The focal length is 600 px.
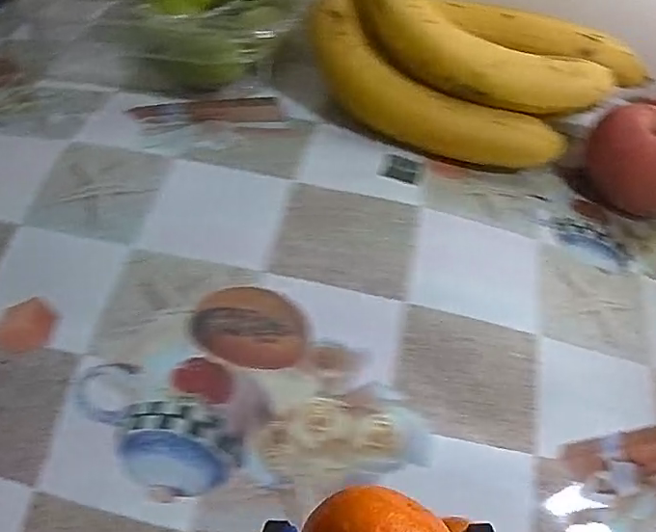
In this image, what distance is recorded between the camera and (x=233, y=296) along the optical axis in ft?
0.88

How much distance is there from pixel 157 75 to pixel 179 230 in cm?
14.4

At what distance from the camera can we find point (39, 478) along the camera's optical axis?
206mm

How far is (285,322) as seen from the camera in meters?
0.26

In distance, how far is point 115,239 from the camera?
11.09 inches

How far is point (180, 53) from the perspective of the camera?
34.2 cm

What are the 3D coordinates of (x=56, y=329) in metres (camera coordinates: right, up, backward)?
(-0.124, -0.024, -0.249)

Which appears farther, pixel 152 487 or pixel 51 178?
pixel 51 178

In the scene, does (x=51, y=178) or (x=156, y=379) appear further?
(x=51, y=178)

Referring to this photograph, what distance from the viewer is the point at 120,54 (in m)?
0.38

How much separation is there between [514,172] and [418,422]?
184 millimetres

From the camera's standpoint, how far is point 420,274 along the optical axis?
286 mm

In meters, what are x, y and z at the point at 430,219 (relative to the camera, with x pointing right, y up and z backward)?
(0.054, 0.025, -0.310)

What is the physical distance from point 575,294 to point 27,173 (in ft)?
1.00

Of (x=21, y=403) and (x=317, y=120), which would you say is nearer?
(x=21, y=403)

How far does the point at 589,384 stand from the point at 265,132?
8.84 inches

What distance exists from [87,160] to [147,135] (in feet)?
0.12

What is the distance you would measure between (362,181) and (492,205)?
0.07 meters

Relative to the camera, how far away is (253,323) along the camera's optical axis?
0.855 feet

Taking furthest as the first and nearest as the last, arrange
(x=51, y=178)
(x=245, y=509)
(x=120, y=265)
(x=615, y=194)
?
1. (x=615, y=194)
2. (x=51, y=178)
3. (x=120, y=265)
4. (x=245, y=509)

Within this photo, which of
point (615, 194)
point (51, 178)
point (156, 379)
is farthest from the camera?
point (615, 194)

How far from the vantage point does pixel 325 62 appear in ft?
1.12

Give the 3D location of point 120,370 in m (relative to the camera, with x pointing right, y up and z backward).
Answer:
(-0.089, -0.042, -0.239)
